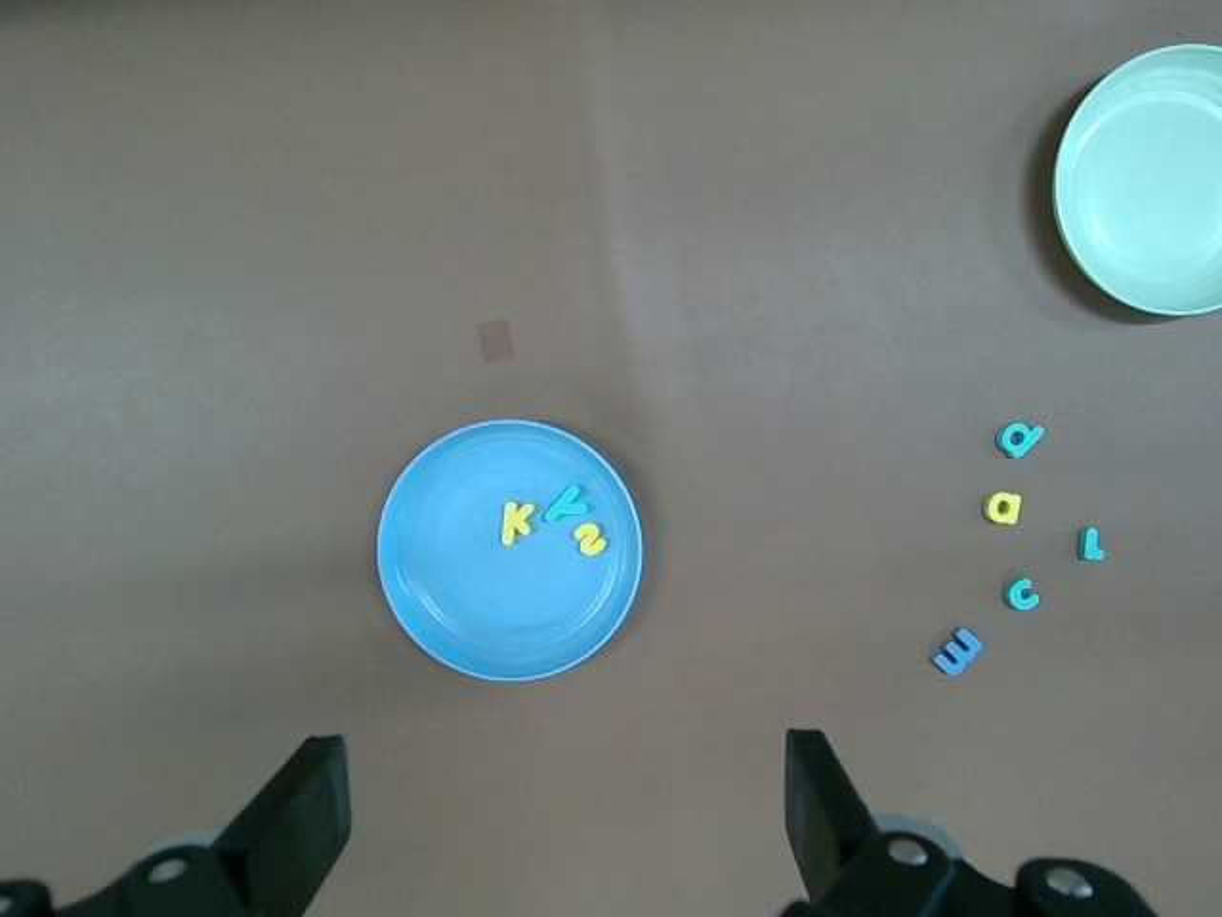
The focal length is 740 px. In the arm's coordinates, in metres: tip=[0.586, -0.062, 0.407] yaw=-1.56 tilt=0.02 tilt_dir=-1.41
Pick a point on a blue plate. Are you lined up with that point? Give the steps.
Blue plate: at (520, 610)
Spot straight below the gripper: (592, 503)
Offset right in the picture: about -0.058 m
Offset up in the picture: about -0.082 m
Picture right, in the arm's axes = (cos(yaw), sin(yaw)) = (cos(-1.56), sin(-1.56)) = (0.011, -1.000)
Picture up, in the arm's axes = (-sin(yaw), cos(yaw)) = (1.000, 0.011)
Move = offset right * picture right + offset up * picture up = -0.058 * (0.011, -1.000) + (-0.082) * (1.000, 0.011) = (-0.083, 0.057) m
Goal = tip + move = (0.586, -0.062) + (-0.083, 0.057) = (0.503, -0.005) m
Distance to move = sqrt((-0.083)^2 + 0.057^2) = 0.101 m
Lined up (within 0.02 m)? 0.101 >= 0.02, so no
